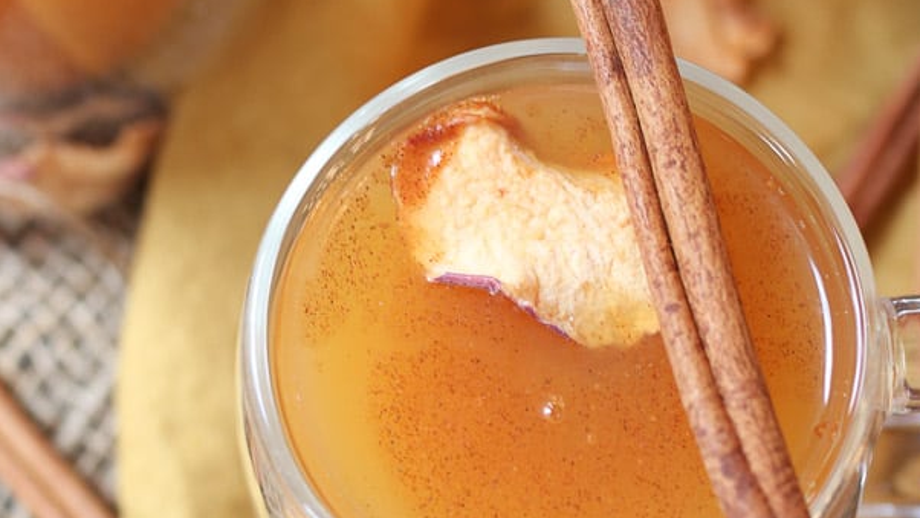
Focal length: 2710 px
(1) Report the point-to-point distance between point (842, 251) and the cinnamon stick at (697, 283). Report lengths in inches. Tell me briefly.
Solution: 1.0 inches
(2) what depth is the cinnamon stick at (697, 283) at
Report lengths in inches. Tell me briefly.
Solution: Its depth is about 11.9 inches.
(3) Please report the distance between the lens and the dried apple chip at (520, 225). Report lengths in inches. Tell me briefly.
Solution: That's 12.4 inches.
